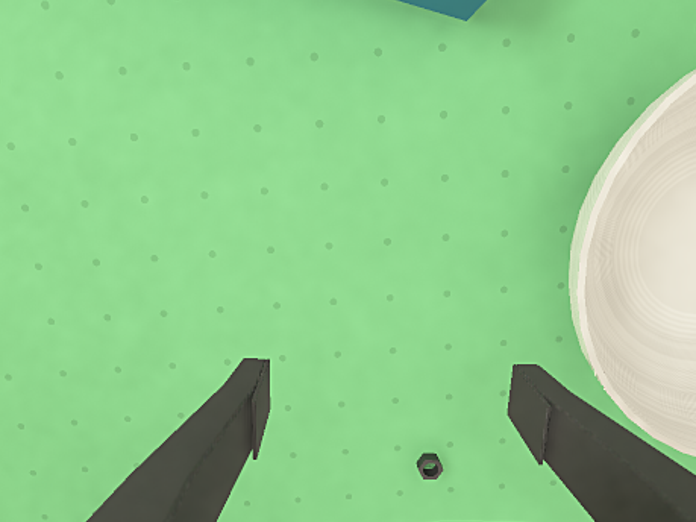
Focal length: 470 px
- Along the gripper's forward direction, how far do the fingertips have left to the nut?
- 0.111 m
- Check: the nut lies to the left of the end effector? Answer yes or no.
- no
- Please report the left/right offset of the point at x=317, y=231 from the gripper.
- left by 0.026 m
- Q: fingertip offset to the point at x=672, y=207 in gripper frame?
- right by 0.153 m, up by 0.040 m, forward by 0.111 m
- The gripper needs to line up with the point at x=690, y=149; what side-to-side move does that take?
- right by 0.157 m
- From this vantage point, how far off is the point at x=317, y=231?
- 0.244 m
